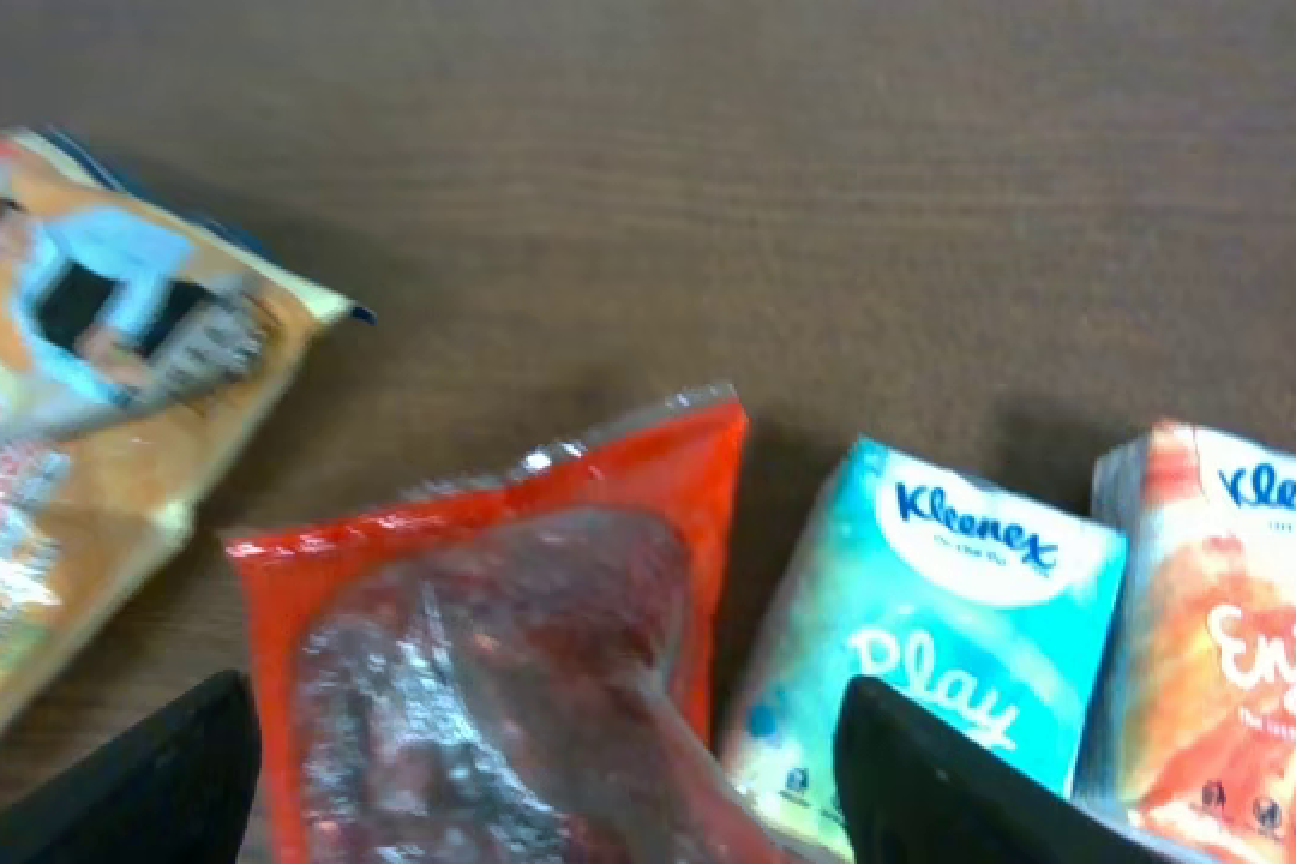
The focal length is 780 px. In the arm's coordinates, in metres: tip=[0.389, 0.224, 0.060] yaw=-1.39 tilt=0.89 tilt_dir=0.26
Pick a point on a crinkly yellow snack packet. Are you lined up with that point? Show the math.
Crinkly yellow snack packet: pixel (46, 334)
Where the gripper would land, going straight down: (575, 752)
Error right in the picture ≈ -0.119 m
Error up in the picture ≈ 0.087 m
Picture right, in the arm's axes = (cos(yaw), sin(yaw)) = (cos(-1.39), sin(-1.39)) = (0.180, -0.984)
Picture up, in the arm's axes = (-sin(yaw), cos(yaw)) = (0.984, 0.180)
Move = error right × picture right + error up × picture up = -0.119 × (0.180, -0.984) + 0.087 × (0.984, 0.180) = (0.064, 0.133) m
Goal = tip + move = (0.389, 0.224) + (0.064, 0.133) = (0.453, 0.357) m
Length of the move = √(0.064² + 0.133²) = 0.148 m
Lined up (within 0.02 m)? 0.148 ≥ 0.02, so no
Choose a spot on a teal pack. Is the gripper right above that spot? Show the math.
Teal pack: pixel (951, 584)
Where the gripper would land, going straight down: (575, 752)
Error right in the picture ≈ 0.069 m
Error up in the picture ≈ 0.025 m
Picture right, in the arm's axes = (cos(yaw), sin(yaw)) = (cos(-1.39), sin(-1.39)) = (0.180, -0.984)
Picture up, in the arm's axes = (-sin(yaw), cos(yaw)) = (0.984, 0.180)
Move = error right × picture right + error up × picture up = 0.069 × (0.180, -0.984) + 0.025 × (0.984, 0.180) = (0.037, -0.063) m
Goal = tip + move = (0.389, 0.224) + (0.037, -0.063) = (0.426, 0.161) m
Length of the move = √(0.037² + (-0.063)²) = 0.073 m
Lined up (within 0.02 m)? 0.073 ≥ 0.02, so no
